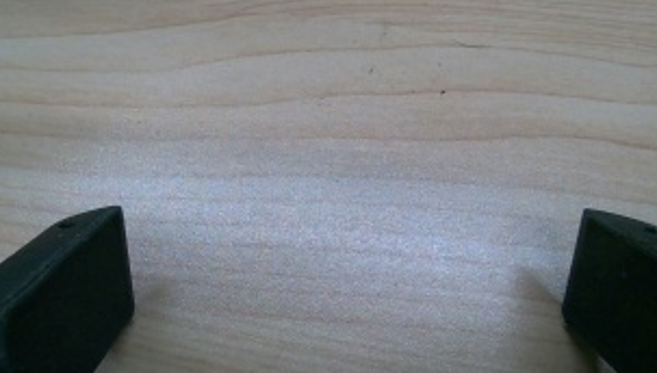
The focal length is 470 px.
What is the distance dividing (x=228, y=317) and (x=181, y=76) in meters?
0.088

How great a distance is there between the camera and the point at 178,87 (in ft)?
0.528

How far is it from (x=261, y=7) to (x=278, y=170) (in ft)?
0.249

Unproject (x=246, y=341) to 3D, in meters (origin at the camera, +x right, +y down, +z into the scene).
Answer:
(-0.021, 0.039, 0.118)

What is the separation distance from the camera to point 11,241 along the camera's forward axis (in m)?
0.129

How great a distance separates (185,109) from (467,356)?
114mm

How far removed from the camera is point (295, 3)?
186mm

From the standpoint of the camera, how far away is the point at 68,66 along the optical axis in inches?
6.45

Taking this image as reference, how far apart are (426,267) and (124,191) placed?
9.1 cm

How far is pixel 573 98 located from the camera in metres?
0.162

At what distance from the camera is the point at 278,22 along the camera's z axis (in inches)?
7.07

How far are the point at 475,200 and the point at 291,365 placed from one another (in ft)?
0.234

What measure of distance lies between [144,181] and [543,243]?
4.65 inches

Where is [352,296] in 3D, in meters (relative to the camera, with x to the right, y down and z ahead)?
(0.006, 0.029, 0.125)

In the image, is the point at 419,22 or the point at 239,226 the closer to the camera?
the point at 239,226

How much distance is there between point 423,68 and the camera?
0.170 m

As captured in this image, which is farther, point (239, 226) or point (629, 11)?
point (629, 11)

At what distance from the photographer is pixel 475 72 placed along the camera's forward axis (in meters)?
0.170

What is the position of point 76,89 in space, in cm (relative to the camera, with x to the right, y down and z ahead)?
(-8.7, -3.3, 15.8)

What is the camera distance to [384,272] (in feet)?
0.426
